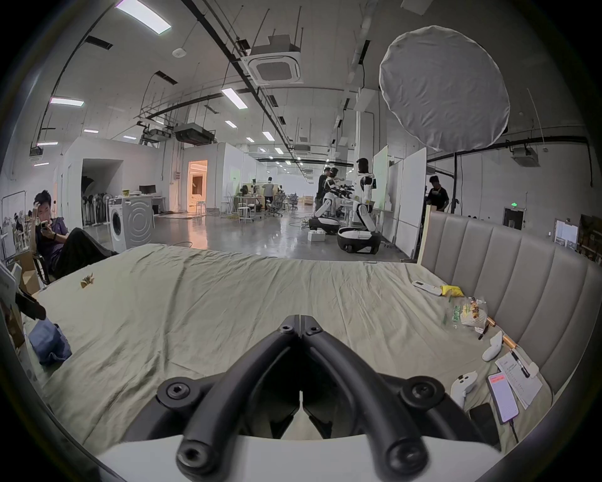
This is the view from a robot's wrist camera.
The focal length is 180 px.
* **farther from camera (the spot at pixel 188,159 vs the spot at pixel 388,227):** the spot at pixel 188,159
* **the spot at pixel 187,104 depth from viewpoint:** 3.7 metres
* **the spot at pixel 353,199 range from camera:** 2.6 metres
